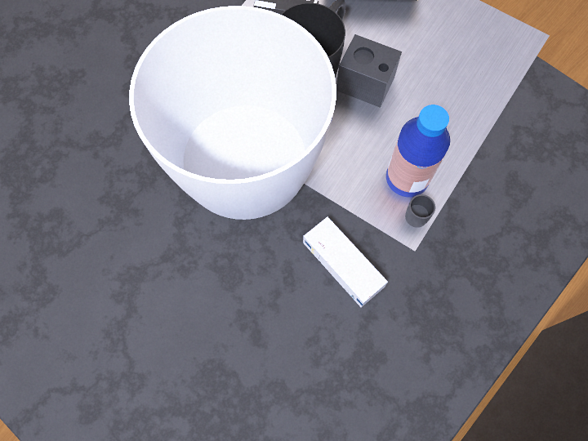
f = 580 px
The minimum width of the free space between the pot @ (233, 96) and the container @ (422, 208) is 4.6 inches.
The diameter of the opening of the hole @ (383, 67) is 0.5 inches.
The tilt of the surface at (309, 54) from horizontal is 86°.
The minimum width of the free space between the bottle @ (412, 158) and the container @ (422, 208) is 0.4 inches.
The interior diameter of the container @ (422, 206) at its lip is 1.0 inches.
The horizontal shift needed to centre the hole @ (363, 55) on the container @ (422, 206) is 7.9 inches.
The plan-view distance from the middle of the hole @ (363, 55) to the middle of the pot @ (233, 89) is 7.3 inches.
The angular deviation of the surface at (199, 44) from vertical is 6°.
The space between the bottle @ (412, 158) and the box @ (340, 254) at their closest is 3.5 inches.
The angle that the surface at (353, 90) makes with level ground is 90°.
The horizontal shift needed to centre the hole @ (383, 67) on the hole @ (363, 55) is 1.1 inches.
